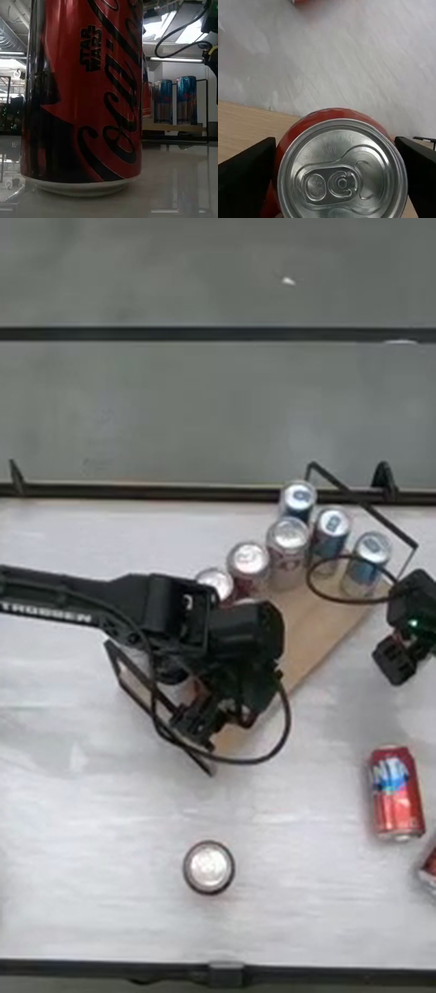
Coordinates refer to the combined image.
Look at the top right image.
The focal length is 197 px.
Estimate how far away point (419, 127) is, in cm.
23.0
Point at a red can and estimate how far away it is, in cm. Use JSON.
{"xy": [340, 163], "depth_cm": 8.0}
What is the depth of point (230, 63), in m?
0.284
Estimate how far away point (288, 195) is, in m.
0.079
